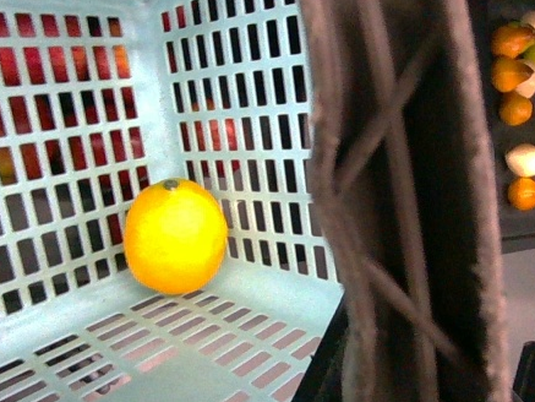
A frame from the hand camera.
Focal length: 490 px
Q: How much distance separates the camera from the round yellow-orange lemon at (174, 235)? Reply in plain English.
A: In camera coordinates, the round yellow-orange lemon at (174, 235) has a depth of 29.7 centimeters.
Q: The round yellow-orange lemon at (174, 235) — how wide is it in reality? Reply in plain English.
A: A gripper closing on the round yellow-orange lemon at (174, 235) needs an opening of about 6.3 centimeters.
